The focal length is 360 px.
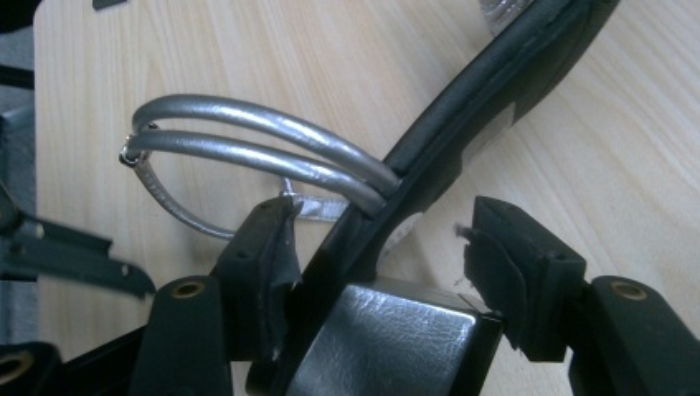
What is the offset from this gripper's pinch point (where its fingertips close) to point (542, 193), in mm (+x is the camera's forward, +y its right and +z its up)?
(32, 69, 8)

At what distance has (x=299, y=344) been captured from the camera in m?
0.073

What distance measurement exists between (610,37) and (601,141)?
54mm

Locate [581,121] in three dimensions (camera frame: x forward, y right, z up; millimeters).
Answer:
(152, 99, 33)

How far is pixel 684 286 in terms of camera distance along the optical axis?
5.00 inches

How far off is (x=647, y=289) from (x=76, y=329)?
0.643ft

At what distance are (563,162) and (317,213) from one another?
0.105m

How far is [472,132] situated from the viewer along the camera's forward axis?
9.1 centimetres

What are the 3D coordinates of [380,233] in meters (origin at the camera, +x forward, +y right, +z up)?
(0.088, 0.008, -0.009)

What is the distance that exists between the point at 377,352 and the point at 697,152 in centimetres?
15.4

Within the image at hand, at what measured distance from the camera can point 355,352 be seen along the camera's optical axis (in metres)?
0.084

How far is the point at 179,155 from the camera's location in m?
0.175

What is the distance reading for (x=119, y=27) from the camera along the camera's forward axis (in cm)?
20.9

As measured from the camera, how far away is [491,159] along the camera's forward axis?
0.152 m

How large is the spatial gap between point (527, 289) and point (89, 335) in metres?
0.170

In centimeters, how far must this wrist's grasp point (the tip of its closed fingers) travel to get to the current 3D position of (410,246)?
3.9

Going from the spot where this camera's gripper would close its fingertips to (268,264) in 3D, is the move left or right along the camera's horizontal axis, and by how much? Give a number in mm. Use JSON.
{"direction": "left", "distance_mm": 25}

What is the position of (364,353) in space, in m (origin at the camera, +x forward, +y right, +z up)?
(0.084, 0.003, -0.036)

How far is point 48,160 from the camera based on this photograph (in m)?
0.184

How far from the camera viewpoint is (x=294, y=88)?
178 millimetres

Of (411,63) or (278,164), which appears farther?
(411,63)

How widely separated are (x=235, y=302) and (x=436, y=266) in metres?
0.093

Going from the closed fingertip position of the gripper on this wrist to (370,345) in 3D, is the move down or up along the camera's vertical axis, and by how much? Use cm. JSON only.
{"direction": "down", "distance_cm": 2.8}

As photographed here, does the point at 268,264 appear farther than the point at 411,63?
No
